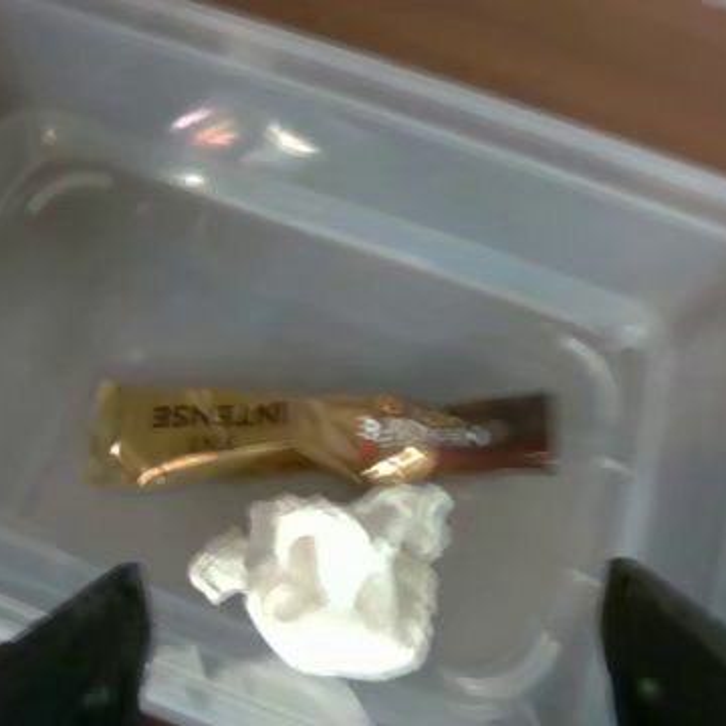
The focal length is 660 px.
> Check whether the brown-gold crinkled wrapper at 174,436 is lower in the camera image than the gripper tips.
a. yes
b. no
b
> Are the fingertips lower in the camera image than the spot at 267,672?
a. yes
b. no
b
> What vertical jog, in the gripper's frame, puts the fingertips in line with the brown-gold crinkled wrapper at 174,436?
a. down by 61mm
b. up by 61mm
a
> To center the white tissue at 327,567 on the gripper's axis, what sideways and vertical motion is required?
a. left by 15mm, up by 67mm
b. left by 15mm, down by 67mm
b
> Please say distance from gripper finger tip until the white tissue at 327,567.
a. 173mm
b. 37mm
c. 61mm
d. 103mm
d
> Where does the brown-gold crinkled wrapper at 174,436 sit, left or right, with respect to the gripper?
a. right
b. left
b
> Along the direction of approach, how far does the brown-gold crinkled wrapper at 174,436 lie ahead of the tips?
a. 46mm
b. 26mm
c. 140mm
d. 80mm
c
